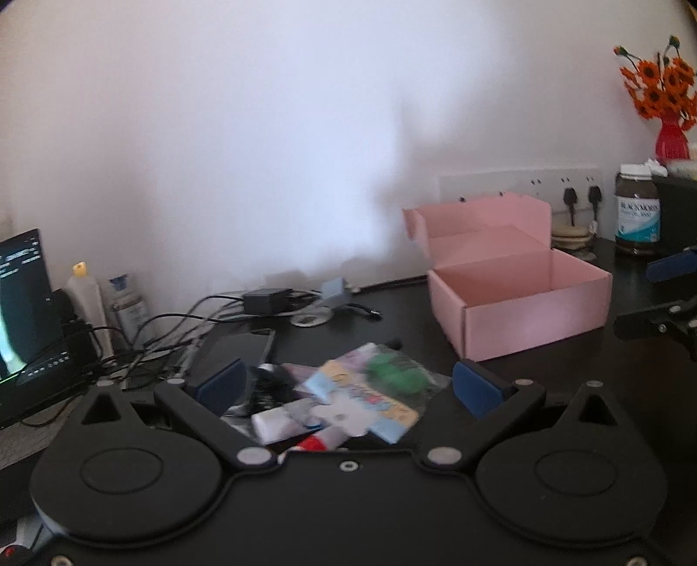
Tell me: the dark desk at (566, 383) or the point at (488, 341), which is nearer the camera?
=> the dark desk at (566, 383)
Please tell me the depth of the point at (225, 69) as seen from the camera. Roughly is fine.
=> 43 cm
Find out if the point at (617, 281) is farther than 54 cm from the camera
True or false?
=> false
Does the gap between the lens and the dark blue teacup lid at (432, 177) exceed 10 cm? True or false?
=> can't see any dark blue teacup lid
